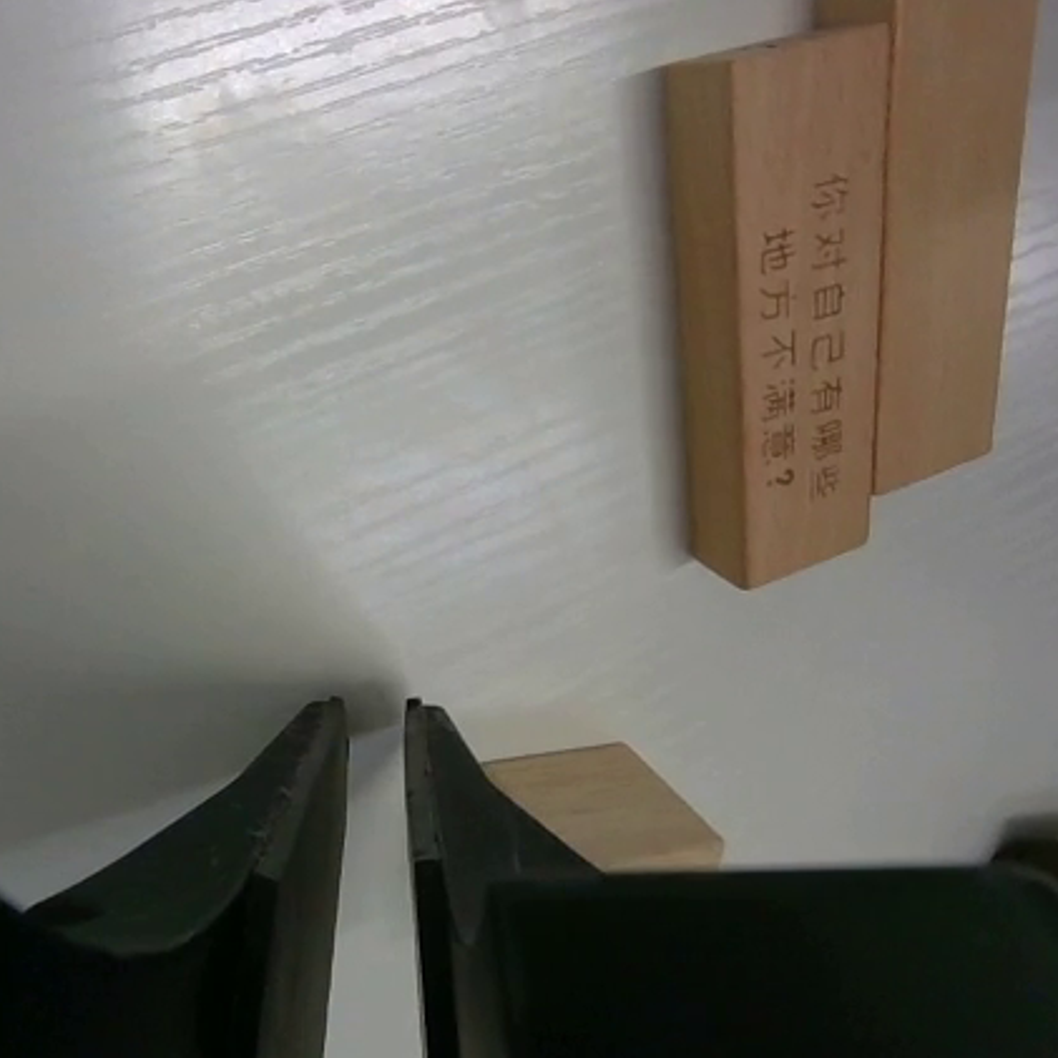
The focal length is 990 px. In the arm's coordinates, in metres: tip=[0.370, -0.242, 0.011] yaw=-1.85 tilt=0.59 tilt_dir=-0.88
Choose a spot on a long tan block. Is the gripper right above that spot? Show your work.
Long tan block: pixel (775, 124)
Spot straight below the gripper: (361, 713)
Offset right in the picture ~ 0.050 m
Offset up in the picture ~ 0.082 m
Picture right, in the arm's axes = (cos(yaw), sin(yaw)) = (cos(-1.85), sin(-1.85)) = (-0.276, -0.961)
Picture up, in the arm's axes = (-sin(yaw), cos(yaw)) = (0.961, -0.276)
Move = offset right * picture right + offset up * picture up = 0.050 * (-0.276, -0.961) + 0.082 * (0.961, -0.276) = (0.065, -0.071) m
Target = tip + move = (0.370, -0.242) + (0.065, -0.071) = (0.435, -0.313) m
Length of the move = sqrt(0.065**2 + (-0.071)**2) = 0.096 m
Lined up (within 0.02 m)? 0.096 >= 0.02, so no
